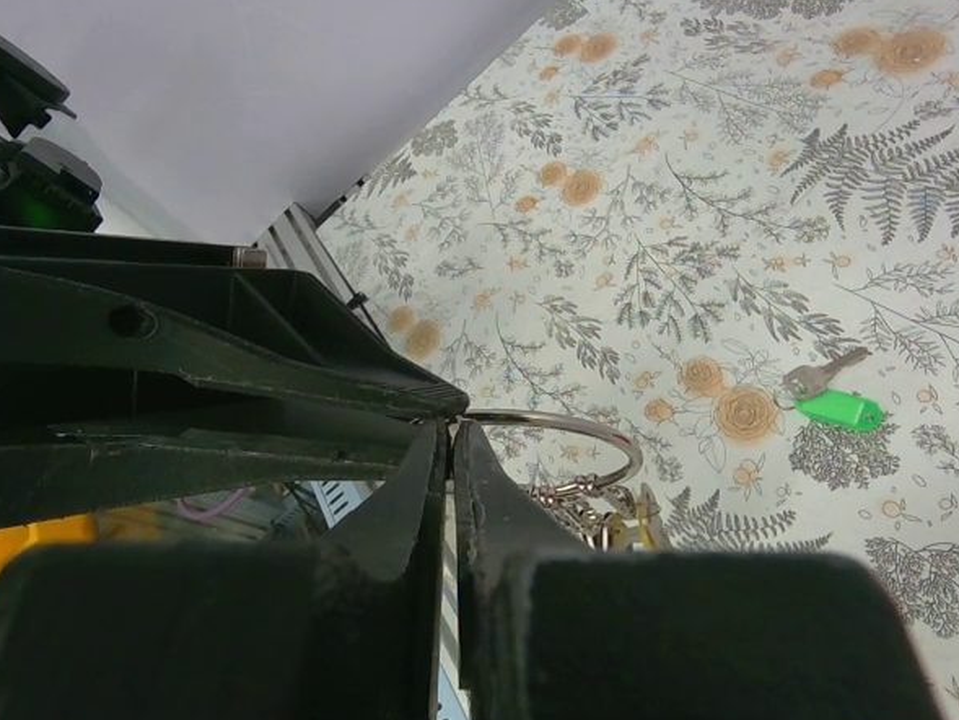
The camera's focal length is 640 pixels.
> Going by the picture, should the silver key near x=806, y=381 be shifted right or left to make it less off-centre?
left
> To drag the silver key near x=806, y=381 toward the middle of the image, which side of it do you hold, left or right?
left
